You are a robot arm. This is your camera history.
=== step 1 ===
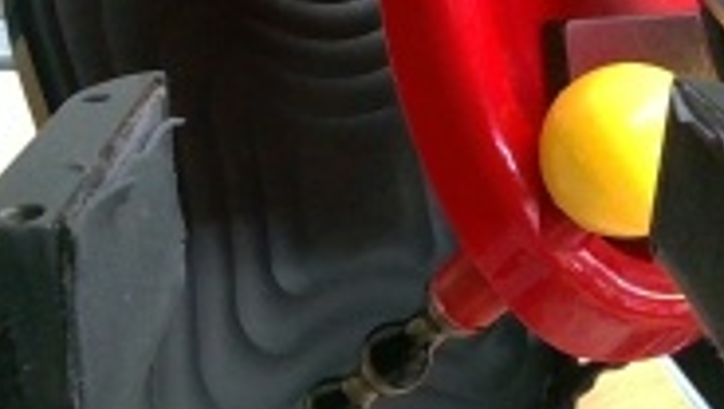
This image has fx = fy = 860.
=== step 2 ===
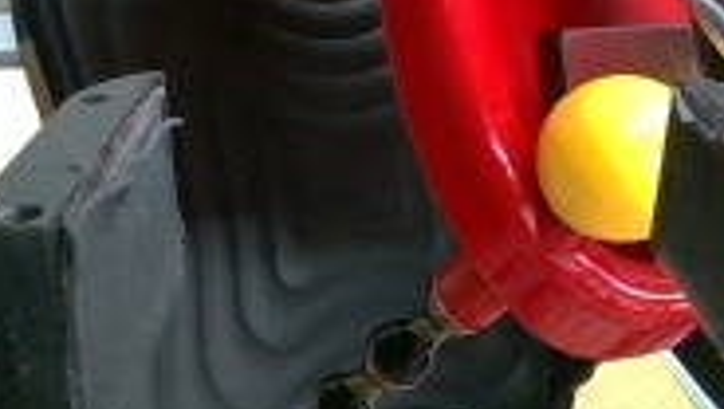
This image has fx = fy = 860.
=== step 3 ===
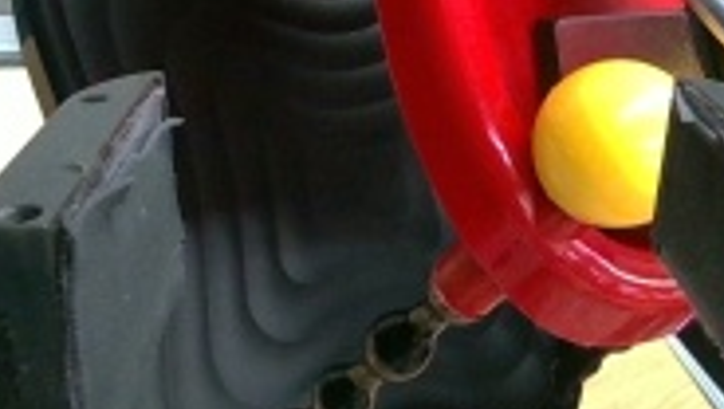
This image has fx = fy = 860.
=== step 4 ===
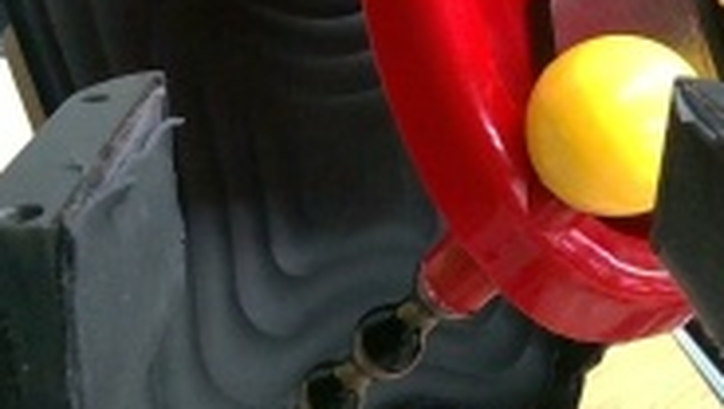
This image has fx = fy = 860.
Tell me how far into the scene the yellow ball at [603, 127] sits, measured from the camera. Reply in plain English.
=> The distance between the lens and the yellow ball at [603, 127] is 0.14 m.
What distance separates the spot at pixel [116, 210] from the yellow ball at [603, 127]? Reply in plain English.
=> The actual distance between the spot at pixel [116, 210] and the yellow ball at [603, 127] is close to 0.09 m.
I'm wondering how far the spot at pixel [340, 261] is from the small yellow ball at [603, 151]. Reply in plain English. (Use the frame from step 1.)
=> The real-world distance between the small yellow ball at [603, 151] and the spot at pixel [340, 261] is approximately 0.26 m.
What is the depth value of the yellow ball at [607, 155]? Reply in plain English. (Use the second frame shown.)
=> From the lens, the yellow ball at [607, 155] is about 0.16 m away.
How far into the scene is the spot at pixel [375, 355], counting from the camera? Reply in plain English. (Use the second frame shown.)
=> The spot at pixel [375, 355] sits 0.21 m from the camera.
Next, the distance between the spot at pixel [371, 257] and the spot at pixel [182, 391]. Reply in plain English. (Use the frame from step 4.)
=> A string stretched from the spot at pixel [371, 257] to the spot at pixel [182, 391] would measure 0.11 m.
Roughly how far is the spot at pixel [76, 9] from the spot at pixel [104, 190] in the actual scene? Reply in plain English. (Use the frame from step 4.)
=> The actual distance between the spot at pixel [76, 9] and the spot at pixel [104, 190] is close to 0.26 m.
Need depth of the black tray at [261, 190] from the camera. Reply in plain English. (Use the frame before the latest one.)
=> The black tray at [261, 190] lies at roughly 0.38 m from the camera.
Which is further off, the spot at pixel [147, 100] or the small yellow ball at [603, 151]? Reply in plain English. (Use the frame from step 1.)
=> Comparing the small yellow ball at [603, 151] and the spot at pixel [147, 100], the more distant object is the small yellow ball at [603, 151].
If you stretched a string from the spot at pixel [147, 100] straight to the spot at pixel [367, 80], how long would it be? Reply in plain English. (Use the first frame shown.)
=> The spot at pixel [147, 100] and the spot at pixel [367, 80] sit about 0.33 m from each other.
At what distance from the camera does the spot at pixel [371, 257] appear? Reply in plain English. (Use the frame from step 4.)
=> Looking through the camera, the spot at pixel [371, 257] is about 0.40 m away.
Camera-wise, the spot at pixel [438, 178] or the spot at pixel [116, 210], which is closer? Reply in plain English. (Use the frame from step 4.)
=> Depth-wise, of the spot at pixel [438, 178] and the spot at pixel [116, 210], the nearer is the spot at pixel [116, 210].
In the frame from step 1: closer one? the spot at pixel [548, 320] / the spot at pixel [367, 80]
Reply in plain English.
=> Between the spot at pixel [548, 320] and the spot at pixel [367, 80], the lens is nearest to the spot at pixel [548, 320].
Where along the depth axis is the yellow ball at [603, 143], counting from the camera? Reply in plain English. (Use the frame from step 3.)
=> In camera coordinates, the yellow ball at [603, 143] has a depth of 0.15 m.
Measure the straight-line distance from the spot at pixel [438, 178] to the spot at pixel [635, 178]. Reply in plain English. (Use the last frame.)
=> The spot at pixel [635, 178] lies at a distance from the spot at pixel [438, 178] of about 0.04 m.
